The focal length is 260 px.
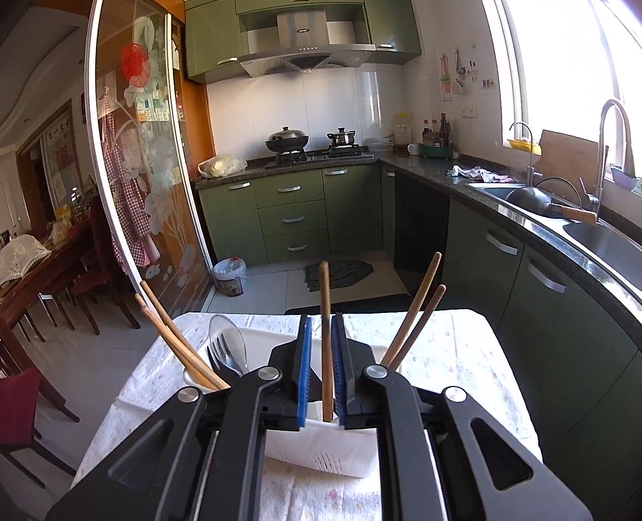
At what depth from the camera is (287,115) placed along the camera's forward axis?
6.177ft

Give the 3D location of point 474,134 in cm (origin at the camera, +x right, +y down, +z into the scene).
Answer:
(95.6, -78.5, 125.2)

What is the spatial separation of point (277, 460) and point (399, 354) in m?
0.201

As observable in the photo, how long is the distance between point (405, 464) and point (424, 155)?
188.3 centimetres

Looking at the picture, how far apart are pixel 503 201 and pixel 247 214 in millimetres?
1534

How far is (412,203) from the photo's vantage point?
1.207 metres

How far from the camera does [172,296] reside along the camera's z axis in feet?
3.994

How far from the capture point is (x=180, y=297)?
4.268ft

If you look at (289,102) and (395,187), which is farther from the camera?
(289,102)

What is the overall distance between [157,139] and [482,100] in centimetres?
188.1

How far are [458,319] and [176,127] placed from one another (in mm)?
1759

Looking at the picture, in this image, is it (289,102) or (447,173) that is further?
(289,102)

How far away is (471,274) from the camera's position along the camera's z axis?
760mm

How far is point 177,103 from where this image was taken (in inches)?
50.73

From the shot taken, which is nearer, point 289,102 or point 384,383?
point 384,383

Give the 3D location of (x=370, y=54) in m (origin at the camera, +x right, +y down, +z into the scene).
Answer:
(0.358, -1.483, 1.381)

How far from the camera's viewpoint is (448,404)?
6.0 centimetres

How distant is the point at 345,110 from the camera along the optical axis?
1904mm

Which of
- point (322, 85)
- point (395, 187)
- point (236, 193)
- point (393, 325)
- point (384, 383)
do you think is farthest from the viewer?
point (322, 85)

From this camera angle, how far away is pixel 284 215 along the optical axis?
5.739ft

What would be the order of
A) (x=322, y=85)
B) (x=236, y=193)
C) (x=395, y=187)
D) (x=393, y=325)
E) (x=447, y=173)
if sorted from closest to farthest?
(x=393, y=325) → (x=447, y=173) → (x=395, y=187) → (x=236, y=193) → (x=322, y=85)

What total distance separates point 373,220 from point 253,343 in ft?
5.660

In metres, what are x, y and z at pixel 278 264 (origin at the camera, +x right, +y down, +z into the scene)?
(-0.326, 0.033, 1.960)
